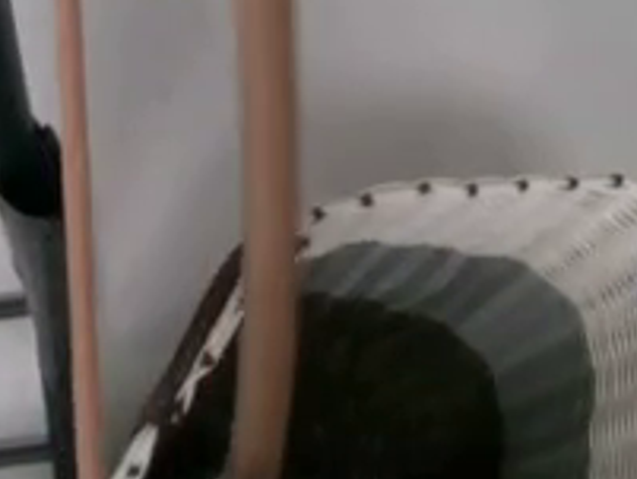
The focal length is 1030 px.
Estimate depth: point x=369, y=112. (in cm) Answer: Roughly 113.5 cm.
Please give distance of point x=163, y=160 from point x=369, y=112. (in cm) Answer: My estimate is 23.1 cm.
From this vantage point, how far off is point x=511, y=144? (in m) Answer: About 1.165 m.
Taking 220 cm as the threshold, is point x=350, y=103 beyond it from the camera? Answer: No.
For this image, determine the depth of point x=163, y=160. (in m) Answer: I'd say 1.078 m.
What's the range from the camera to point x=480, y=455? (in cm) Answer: Maybe 96.8 cm.
